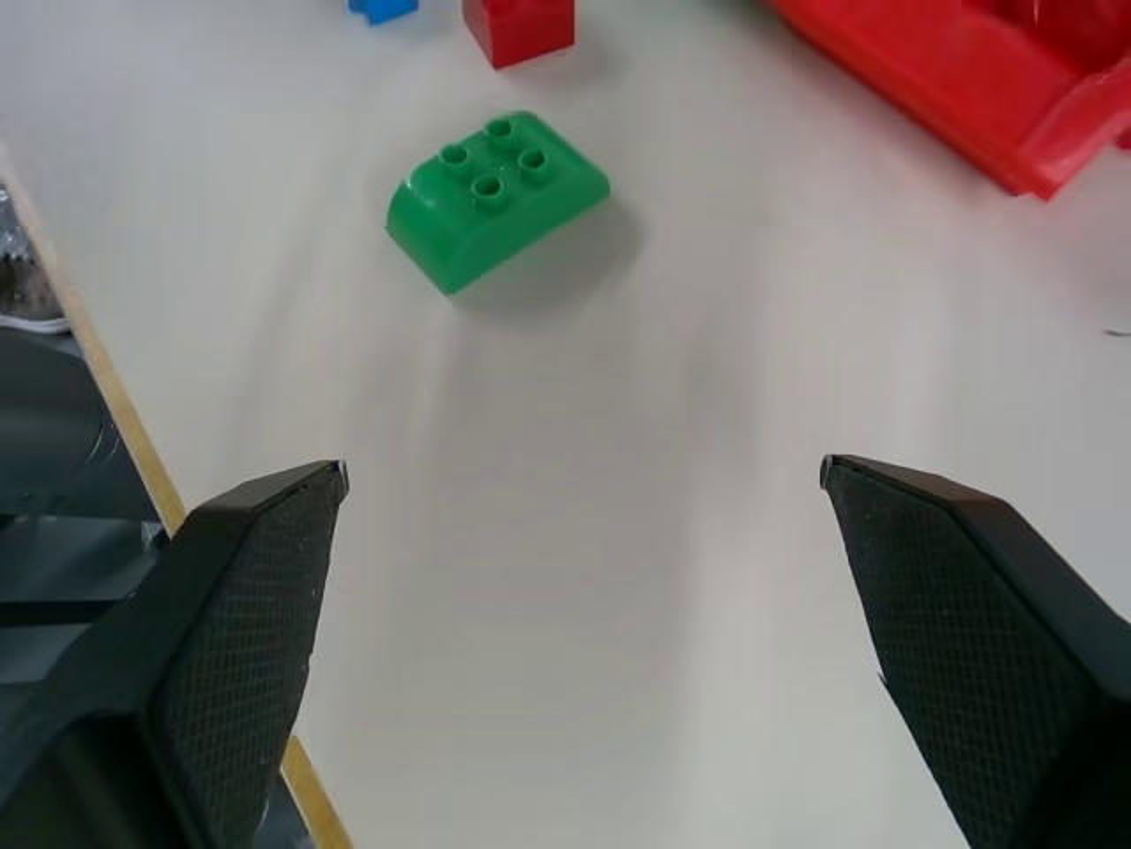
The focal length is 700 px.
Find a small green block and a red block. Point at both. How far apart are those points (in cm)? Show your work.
Small green block: at (497, 190), depth ≈ 19.6 cm
Red block: at (516, 30), depth ≈ 23.9 cm
Difference across the image ≈ 7.0 cm
Depth difference = 23.9 − 19.6 = 4.3 cm
Total distance = √(difference across the image² + depth difference²) = √(7.0² + 4.3²) = 8.2 cm
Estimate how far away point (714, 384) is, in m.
0.195
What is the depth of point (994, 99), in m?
0.193
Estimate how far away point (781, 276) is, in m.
0.209
